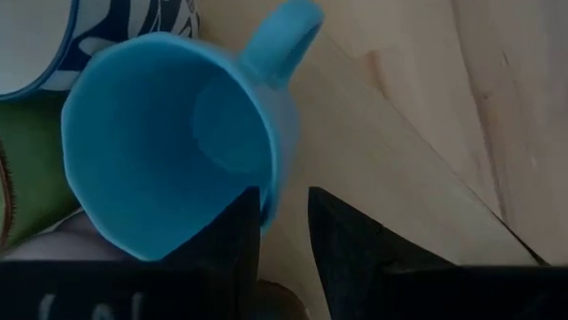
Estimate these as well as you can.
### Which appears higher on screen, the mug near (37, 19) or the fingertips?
the mug near (37, 19)

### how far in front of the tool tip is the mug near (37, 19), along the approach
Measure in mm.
8 mm

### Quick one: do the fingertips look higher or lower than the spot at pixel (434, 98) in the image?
lower

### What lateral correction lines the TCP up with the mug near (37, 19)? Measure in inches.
left 3.2 in

